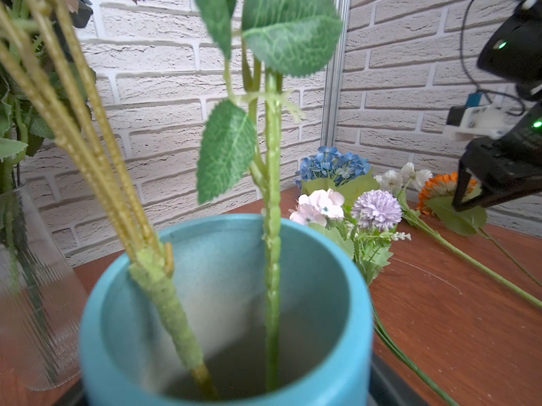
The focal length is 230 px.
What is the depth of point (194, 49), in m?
0.454
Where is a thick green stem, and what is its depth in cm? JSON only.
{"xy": [379, 327], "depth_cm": 27.4}
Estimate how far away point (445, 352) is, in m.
0.256
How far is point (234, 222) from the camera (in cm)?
9.4
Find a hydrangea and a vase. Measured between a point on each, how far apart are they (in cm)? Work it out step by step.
Hydrangea: at (336, 165), depth: about 55.5 cm
Vase: at (24, 285), depth: about 21.9 cm
Offset across the image: about 47.4 cm
Depth offset = 55.5 - 21.9 = 33.6 cm
Straight-line distance = sqrt(offset across the image^2 + depth offset^2) = sqrt(47.4^2 + 33.6^2) = 58.1 cm
